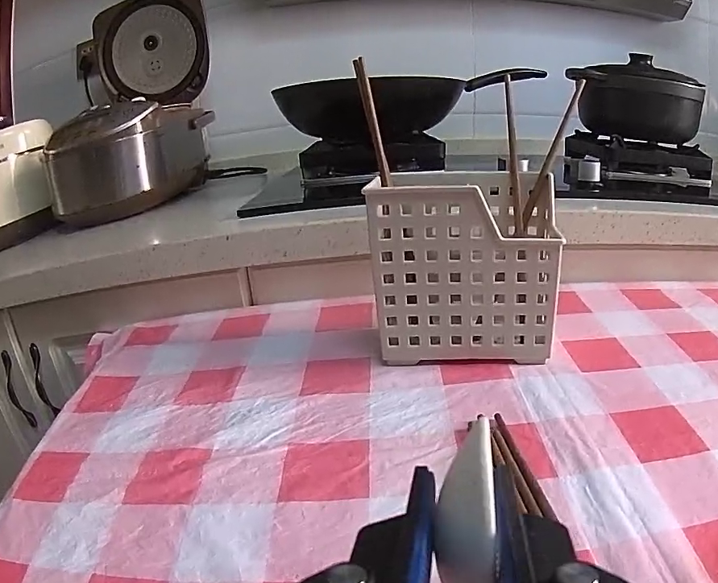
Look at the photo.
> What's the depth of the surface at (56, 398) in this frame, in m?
0.632 m
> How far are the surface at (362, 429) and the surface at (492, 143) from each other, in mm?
874 mm
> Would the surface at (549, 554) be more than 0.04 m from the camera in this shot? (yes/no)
yes
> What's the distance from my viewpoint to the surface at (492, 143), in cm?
104.3 cm
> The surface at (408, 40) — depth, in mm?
981 mm
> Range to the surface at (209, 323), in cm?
54.4 cm
